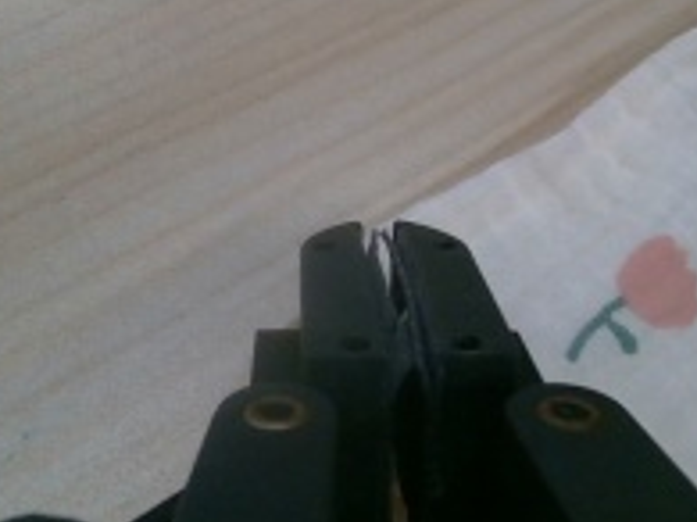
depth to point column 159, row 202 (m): 0.12
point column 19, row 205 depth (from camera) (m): 0.11
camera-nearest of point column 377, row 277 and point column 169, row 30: point column 377, row 277
